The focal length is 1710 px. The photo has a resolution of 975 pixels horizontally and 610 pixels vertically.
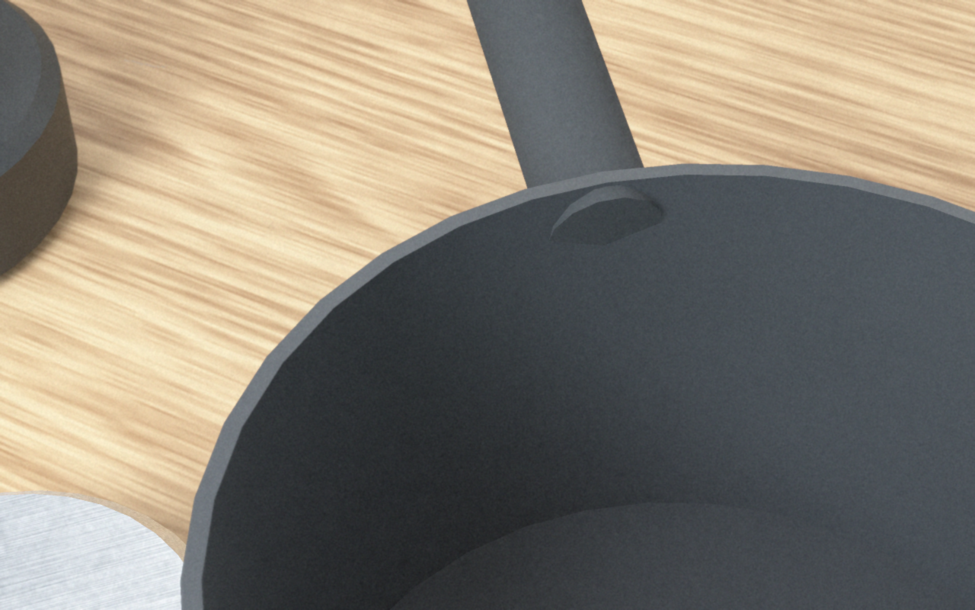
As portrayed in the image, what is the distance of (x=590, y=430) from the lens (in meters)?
0.35

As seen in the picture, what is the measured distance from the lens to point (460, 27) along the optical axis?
49.2 cm

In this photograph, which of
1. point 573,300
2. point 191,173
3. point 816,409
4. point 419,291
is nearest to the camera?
point 419,291

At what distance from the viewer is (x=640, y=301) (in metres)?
0.32

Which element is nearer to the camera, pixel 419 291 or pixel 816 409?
pixel 419 291

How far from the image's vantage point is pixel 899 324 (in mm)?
318

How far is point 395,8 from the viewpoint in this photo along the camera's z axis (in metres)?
0.50

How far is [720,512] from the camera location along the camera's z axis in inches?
14.38

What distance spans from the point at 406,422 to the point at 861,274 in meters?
0.09

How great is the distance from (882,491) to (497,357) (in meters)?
0.09

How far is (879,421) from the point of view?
33.6 cm

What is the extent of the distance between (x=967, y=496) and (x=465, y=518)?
100 millimetres

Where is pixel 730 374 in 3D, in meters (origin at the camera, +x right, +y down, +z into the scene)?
(0.048, 0.014, 0.339)

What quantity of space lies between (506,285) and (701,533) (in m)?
0.08

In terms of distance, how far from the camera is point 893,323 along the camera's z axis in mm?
319

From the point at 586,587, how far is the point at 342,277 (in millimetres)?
110

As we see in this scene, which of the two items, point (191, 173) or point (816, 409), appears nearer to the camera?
point (816, 409)

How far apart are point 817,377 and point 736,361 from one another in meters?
0.02

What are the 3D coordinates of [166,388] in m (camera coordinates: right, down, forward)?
(-0.074, 0.019, 0.394)

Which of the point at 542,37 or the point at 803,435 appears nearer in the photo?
the point at 542,37

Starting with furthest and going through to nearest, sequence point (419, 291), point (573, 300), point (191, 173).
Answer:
point (191, 173) > point (573, 300) > point (419, 291)

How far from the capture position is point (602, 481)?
1.180ft

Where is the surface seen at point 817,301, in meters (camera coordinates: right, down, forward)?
(0.062, -0.001, 0.322)
